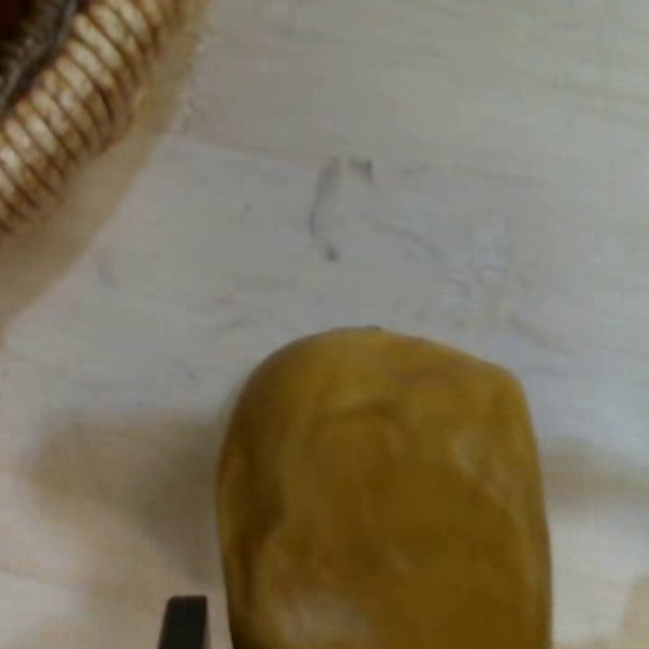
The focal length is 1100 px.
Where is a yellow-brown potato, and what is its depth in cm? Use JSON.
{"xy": [380, 496], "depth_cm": 17.4}
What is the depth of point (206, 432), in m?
0.222
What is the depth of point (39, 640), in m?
0.222
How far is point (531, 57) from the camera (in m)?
0.222
